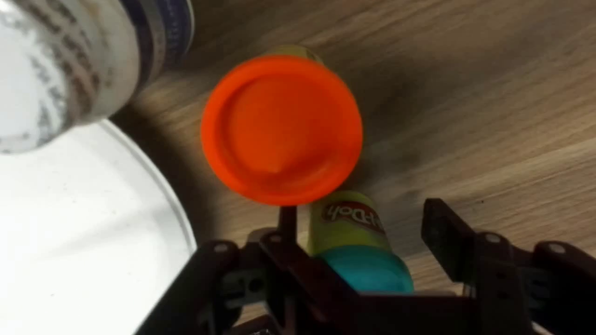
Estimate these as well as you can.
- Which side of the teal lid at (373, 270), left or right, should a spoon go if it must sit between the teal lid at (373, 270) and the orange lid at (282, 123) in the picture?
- Left
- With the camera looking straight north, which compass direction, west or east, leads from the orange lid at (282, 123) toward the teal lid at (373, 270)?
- East
